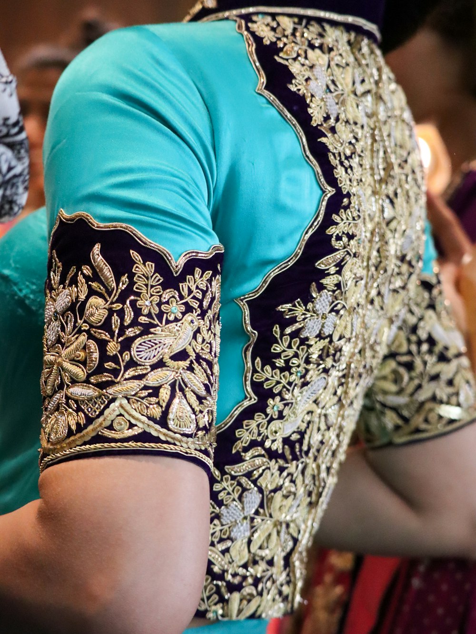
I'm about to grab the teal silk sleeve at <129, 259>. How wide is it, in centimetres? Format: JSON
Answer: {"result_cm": 11.8}
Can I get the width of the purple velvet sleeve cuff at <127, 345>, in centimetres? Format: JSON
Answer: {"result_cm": 12.0}
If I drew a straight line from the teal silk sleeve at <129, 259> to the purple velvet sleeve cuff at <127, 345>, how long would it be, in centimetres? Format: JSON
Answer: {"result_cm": 6.0}
